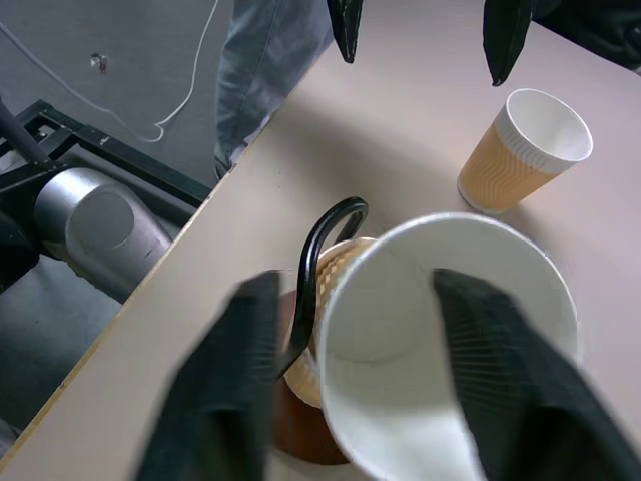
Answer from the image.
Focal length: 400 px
Question: In this image, which is closer: the spot at pixel <566, 302> or the spot at pixel <46, 309>?
A) the spot at pixel <46, 309> B) the spot at pixel <566, 302>
Answer: B) the spot at pixel <566, 302>

Question: Camera-wise, the spot at pixel <602, 27> or the spot at pixel <375, 452>, which is closer?
A) the spot at pixel <375, 452> B) the spot at pixel <602, 27>
Answer: A) the spot at pixel <375, 452>

Question: Checking: how far is the spot at pixel <40, 220> from my camera right now?
A) 0.611 m B) 0.197 m C) 0.347 m
Answer: C) 0.347 m

